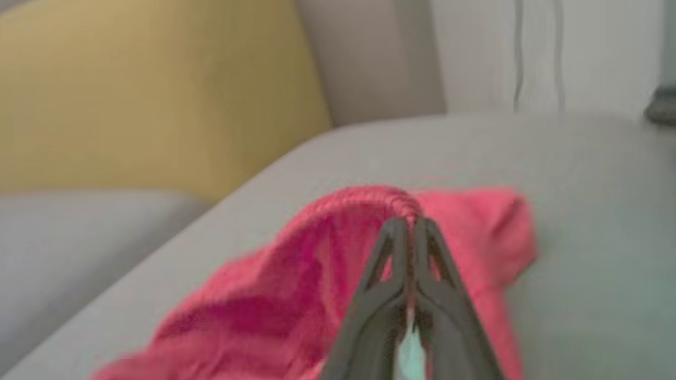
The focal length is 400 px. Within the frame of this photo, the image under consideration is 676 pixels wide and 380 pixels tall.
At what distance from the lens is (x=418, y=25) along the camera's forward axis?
0.839m

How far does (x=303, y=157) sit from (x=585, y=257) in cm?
42.2

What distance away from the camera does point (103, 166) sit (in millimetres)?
831

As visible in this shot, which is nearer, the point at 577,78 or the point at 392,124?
the point at 392,124

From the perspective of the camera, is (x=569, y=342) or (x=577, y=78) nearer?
(x=569, y=342)

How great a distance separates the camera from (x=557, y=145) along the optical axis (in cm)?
40.1

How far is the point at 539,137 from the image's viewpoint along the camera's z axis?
0.431 metres

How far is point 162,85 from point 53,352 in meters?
0.444

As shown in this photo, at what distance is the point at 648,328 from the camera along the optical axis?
0.190 meters

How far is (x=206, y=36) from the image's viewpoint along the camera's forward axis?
0.625 m

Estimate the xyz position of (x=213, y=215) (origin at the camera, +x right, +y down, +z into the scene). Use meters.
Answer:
(-0.142, 0.030, 0.491)

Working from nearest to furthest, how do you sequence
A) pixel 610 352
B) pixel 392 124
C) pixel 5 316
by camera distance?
pixel 610 352 < pixel 5 316 < pixel 392 124

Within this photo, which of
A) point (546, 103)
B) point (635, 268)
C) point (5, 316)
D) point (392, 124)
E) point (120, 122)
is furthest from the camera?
point (546, 103)

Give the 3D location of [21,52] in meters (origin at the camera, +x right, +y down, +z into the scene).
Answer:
(-0.576, -0.252, 0.818)

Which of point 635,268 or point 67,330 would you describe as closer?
point 635,268

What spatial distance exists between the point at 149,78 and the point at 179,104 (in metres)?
0.061

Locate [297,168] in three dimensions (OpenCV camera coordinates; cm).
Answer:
(-5.3, -2.9, 56.1)

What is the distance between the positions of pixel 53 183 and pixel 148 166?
336mm

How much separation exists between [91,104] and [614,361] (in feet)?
2.780

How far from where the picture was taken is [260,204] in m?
0.481

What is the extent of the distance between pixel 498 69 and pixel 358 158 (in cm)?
59.2

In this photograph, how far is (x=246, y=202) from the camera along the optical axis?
0.496 meters

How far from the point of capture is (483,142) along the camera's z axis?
1.503ft
